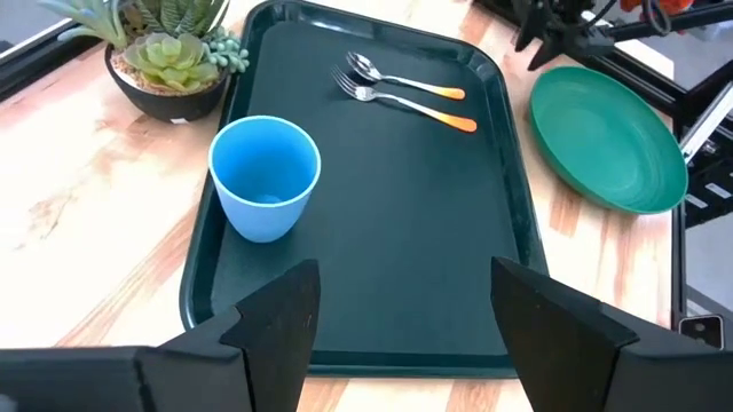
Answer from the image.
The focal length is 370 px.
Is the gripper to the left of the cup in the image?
No.
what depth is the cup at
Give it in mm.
337mm.
